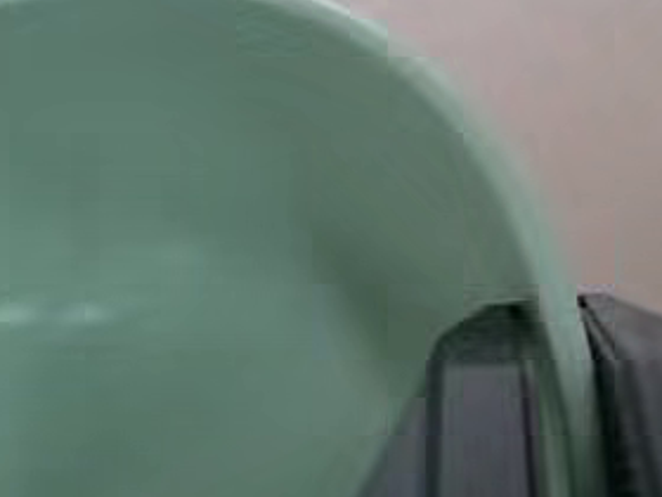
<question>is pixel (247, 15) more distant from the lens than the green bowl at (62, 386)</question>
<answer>No</answer>
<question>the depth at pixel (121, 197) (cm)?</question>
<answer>Estimated at 14.2 centimetres.</answer>
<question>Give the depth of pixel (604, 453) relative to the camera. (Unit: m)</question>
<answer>About 0.071 metres.</answer>
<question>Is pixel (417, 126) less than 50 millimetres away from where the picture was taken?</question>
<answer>No</answer>
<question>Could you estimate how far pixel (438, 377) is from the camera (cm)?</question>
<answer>7.3 centimetres.</answer>
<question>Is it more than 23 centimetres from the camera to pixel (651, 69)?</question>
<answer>No</answer>
